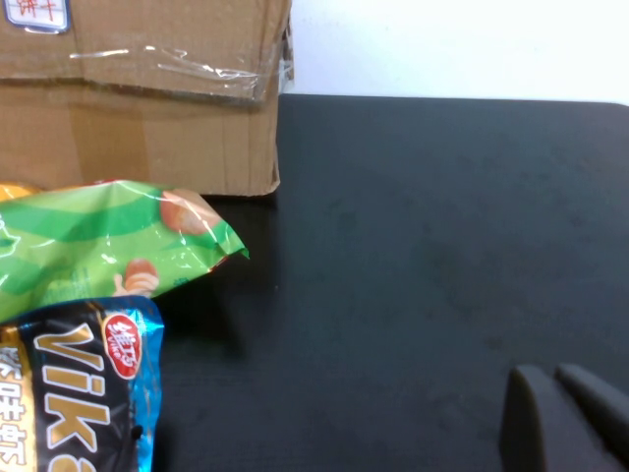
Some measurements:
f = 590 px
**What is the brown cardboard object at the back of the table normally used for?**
It is normally used for packing, storing or shipping things.

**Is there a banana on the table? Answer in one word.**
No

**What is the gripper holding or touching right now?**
The gripper does not appear to be holding anything.

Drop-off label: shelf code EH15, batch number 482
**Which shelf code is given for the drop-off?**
EH15

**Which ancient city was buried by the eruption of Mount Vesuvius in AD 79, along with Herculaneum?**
Pompeii

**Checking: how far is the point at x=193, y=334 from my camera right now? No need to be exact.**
40 centimeters.

